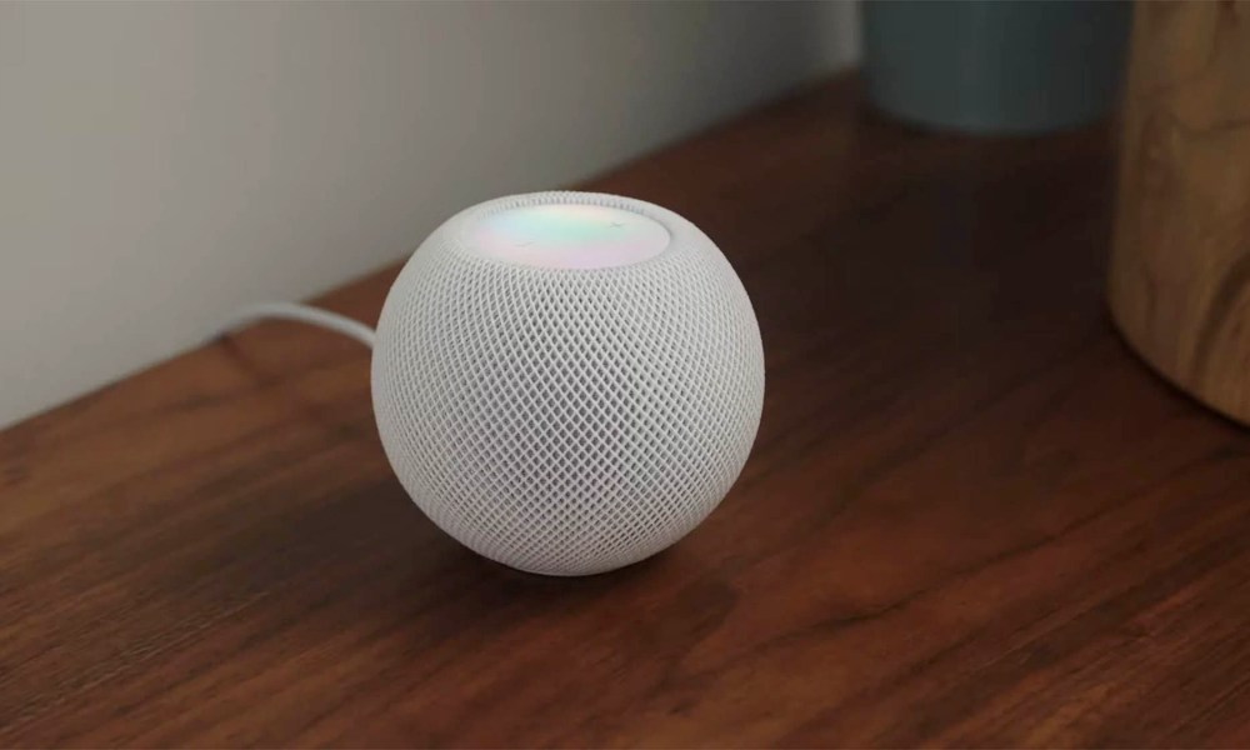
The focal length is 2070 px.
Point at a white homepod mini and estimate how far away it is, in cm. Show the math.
Position in the image: (564, 380)
Opposite edges: (245, 316), (759, 403)
Size in pixels = √((759 - 245)² + (403 - 316)²) = 521 px
True size ≈ 12.7 cm
Depth = focal length · true size / size in pixels = 2070 · 12.7 / 521 = 50.5 cm
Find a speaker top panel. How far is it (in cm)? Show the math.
Position in the image: (566, 235)
Opposite edges: (461, 235), (671, 238)
Size in pixels = √((671 - 461)² + (238 - 235)²) = 210 px
True size ≈ 5.3 cm
Depth = focal length · true size / size in pixels = 2070 · 5.3 / 210 = 52.2 cm
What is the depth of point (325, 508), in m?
0.58
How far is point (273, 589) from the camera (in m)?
0.55
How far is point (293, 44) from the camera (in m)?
0.66
